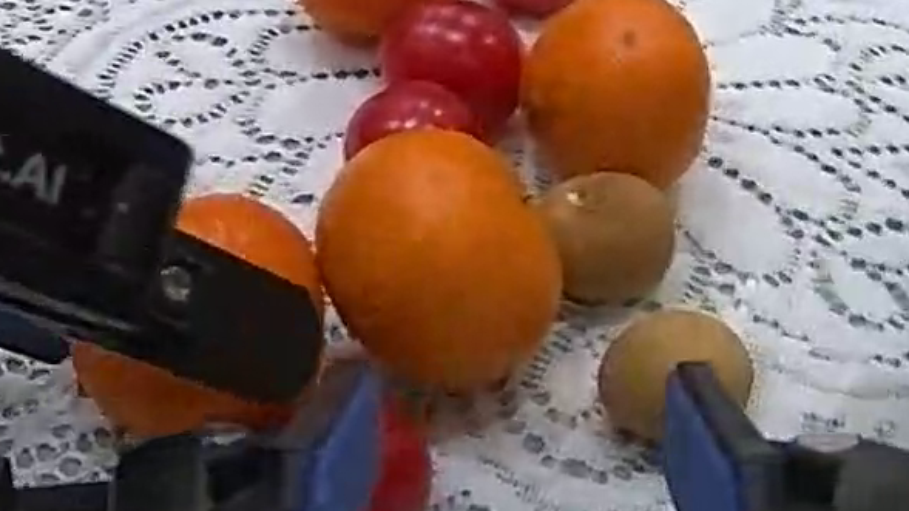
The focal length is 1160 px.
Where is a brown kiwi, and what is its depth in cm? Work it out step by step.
Pixel: (622, 394)
Opposite edges: (601, 398), (741, 342)
Size in the image = √((741 − 601)² + (398 − 342)²) = 151 px
Physical size ≈ 2.7 cm
Depth = focal length × physical size ÷ size in the image = 1160 × 2.7 ÷ 151 = 20.7 cm
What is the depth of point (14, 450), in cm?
19.3
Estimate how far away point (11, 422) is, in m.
0.198
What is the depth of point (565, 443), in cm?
21.1
